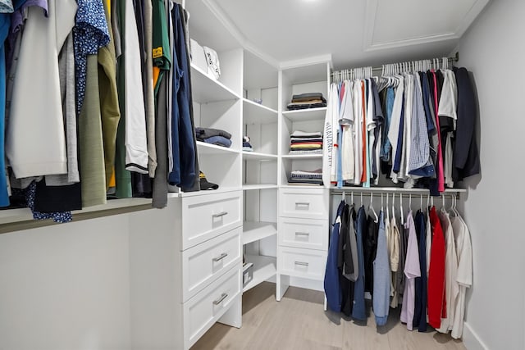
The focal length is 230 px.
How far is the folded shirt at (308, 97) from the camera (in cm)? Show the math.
Opposite edges: (291, 99), (325, 98)
Real size ≈ 30.2 cm
Size in the image = √((325 − 291)² + (99 − 98)²) = 34 px
Depth = focal length × real size ÷ size in the image = 230 × 30.2 ÷ 34 = 204.3 cm
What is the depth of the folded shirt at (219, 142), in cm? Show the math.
Opposite edges: (204, 139), (231, 144)
Real size ≈ 17.4 cm
Size in the image = √((231 − 204)² + (144 − 139)²) = 27 px
Depth = focal length × real size ÷ size in the image = 230 × 17.4 ÷ 27 = 148.2 cm
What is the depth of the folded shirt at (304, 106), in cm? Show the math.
Opposite edges: (286, 107), (326, 106)
Real size ≈ 35.3 cm
Size in the image = √((326 − 286)² + (107 − 106)²) = 40 px
Depth = focal length × real size ÷ size in the image = 230 × 35.3 ÷ 40 = 203.0 cm
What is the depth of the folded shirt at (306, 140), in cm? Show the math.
Opposite edges: (290, 140), (322, 140)
Real size ≈ 29.6 cm
Size in the image = 322 − 290 = 32 px
Depth = focal length × real size ÷ size in the image = 230 × 29.6 ÷ 32 = 212.8 cm
